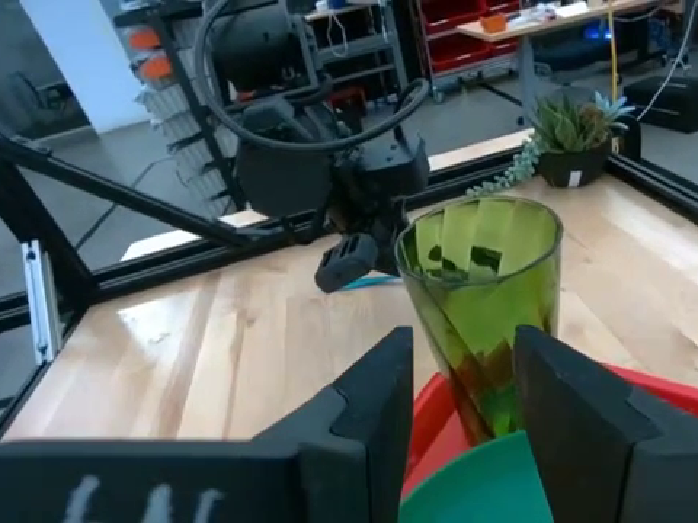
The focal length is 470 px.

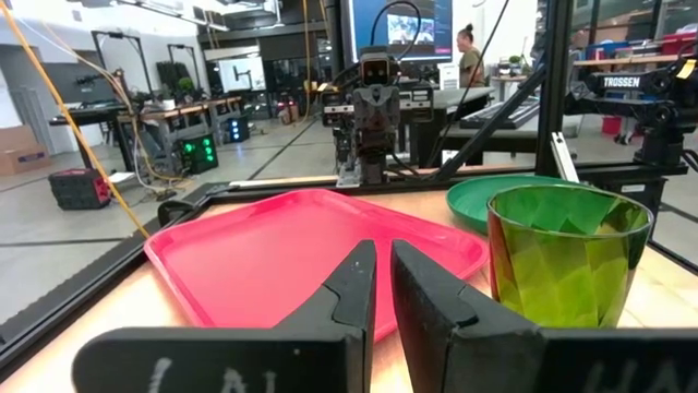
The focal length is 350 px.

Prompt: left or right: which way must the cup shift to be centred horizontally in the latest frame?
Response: left

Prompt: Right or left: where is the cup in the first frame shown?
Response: right

